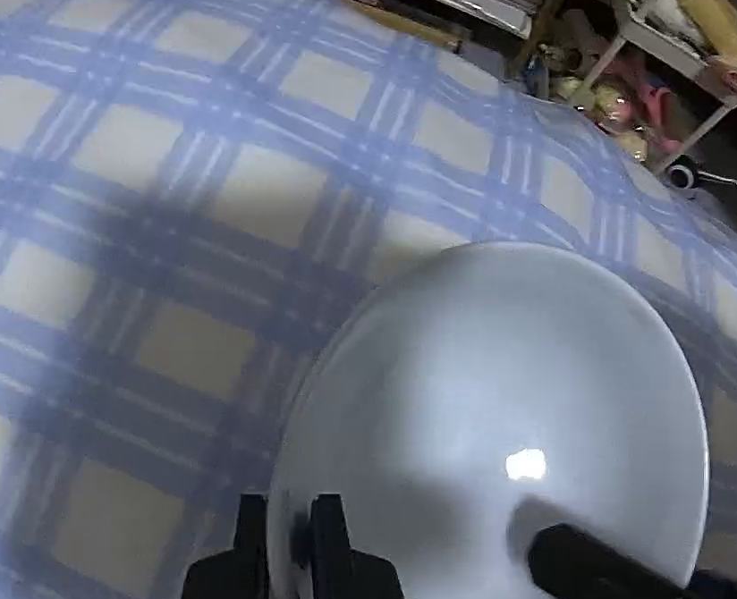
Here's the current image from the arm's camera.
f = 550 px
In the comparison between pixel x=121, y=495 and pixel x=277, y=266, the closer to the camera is pixel x=121, y=495.
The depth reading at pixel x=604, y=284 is 126 millimetres.
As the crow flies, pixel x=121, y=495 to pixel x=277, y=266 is 78 millimetres.
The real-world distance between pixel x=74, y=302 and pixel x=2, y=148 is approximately 68 millimetres.
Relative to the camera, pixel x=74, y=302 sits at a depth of 139 millimetres.
